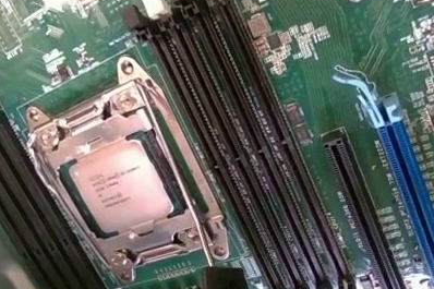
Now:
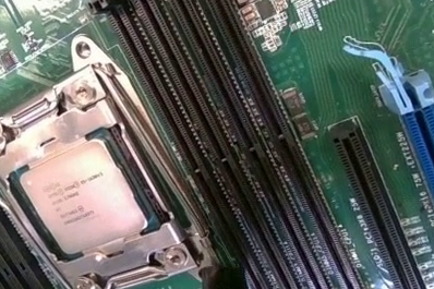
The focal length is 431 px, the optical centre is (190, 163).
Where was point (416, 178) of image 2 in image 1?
[389, 176]
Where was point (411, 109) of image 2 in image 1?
[383, 124]
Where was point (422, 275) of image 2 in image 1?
[394, 254]
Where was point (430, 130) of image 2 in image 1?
[398, 140]
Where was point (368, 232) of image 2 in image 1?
[351, 219]
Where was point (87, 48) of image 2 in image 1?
[130, 66]
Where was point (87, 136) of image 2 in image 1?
[127, 137]
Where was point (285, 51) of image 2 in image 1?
[288, 75]
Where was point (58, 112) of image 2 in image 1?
[104, 117]
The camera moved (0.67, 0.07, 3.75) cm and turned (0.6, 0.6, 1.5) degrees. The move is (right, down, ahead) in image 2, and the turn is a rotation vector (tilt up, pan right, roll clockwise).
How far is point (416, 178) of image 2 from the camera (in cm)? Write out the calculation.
In image 1: (389, 176)
Lens distortion: small
Corrected for the turn = (389, 176) rotated by (-0.6, -0.6, -1.5) degrees = (384, 175)
Shift in x = 384 - 416 = -32 px
Pixels from centre = 384 - 190 = 194 px
Depth = (focal length * move right - pixels from centre * move ahead) / shift = (431 * 0.67 - 194 * 3.75) / (-32) = (288.77 - 727.5) / (-32) = -438.73 / (-32) = 13.7 cm
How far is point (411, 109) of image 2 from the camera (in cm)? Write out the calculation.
In image 1: (383, 124)
Lens distortion: small
Corrected for the turn = (383, 124) rotated by (-0.6, -0.6, -1.5) degrees = (376, 124)
Shift in x = 376 - 411 = -35 px
Pixels from centre = 376 - 190 = 186 px
Depth = (focal length * move right - pixels from centre * move ahead) / shift = (431 * 0.67 - 186 * 3.75) / (-35) = (288.77 - 697.5) / (-35) = -408.73 / (-35) = 11.7 cm
